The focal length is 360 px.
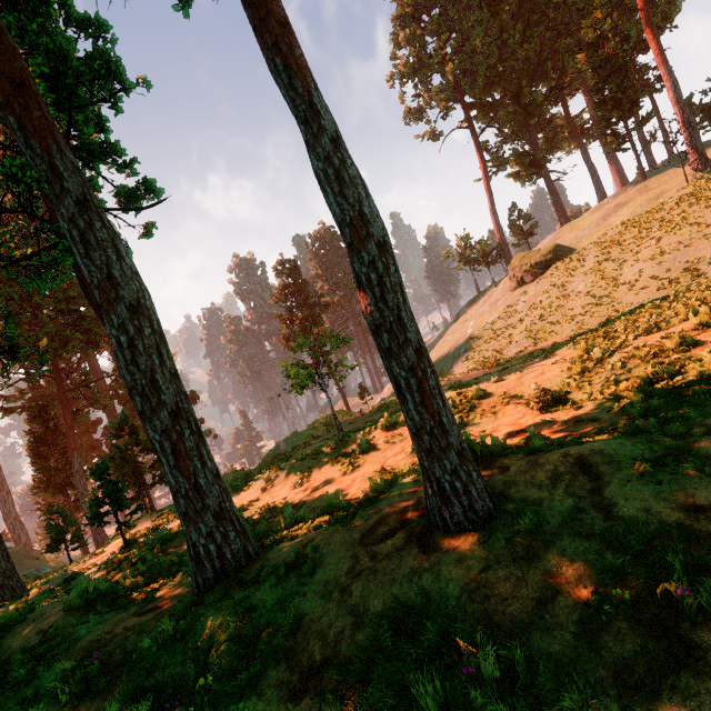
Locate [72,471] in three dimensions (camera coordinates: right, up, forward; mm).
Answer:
(-28979, -11899, 36438)

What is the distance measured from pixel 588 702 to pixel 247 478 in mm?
19677

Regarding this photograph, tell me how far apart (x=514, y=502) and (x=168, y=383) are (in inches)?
213

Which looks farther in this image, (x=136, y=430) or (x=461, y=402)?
(x=136, y=430)

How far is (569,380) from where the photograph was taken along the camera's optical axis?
9891mm

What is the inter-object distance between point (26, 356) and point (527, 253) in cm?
4676

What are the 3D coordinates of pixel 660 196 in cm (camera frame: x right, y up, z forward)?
(2591, 1354, 3020)

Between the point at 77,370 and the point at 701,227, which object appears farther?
the point at 77,370

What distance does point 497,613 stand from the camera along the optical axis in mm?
3379

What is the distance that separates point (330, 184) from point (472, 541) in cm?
468

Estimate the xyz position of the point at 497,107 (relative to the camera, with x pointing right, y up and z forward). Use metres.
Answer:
(20.56, 36.04, 51.59)

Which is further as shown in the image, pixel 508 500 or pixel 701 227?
pixel 701 227

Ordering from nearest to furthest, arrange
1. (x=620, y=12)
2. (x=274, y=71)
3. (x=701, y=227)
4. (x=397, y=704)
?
1. (x=397, y=704)
2. (x=274, y=71)
3. (x=701, y=227)
4. (x=620, y=12)

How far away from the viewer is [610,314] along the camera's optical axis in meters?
21.0

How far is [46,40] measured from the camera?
459 inches

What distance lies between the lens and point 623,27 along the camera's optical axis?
139ft

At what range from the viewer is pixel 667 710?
2.27 metres

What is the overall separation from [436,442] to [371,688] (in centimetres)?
247

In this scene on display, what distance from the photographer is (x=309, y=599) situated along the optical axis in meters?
4.46

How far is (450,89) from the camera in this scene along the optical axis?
47.0 m

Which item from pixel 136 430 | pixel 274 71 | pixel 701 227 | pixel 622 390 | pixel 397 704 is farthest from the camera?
pixel 136 430

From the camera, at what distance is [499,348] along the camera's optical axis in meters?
30.9

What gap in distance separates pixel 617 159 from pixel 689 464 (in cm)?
7471
